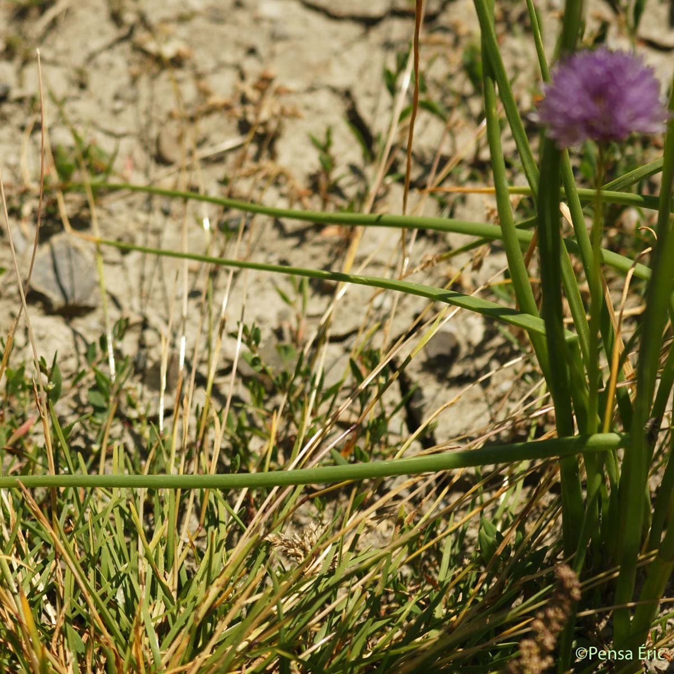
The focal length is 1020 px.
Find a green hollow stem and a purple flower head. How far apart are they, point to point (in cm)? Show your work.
Green hollow stem: at (400, 219), depth ≈ 30.8 cm
Purple flower head: at (601, 98), depth ≈ 24.2 cm
Difference across the image ≈ 4.8 cm
Depth difference = 30.8 − 24.2 = 6.6 cm
Straight-line distance = √(difference across the image² + depth difference²) = √(4.8² + 6.6²) = 8.2 cm
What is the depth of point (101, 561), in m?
0.345
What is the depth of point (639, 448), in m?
0.286
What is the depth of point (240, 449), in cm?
40.7
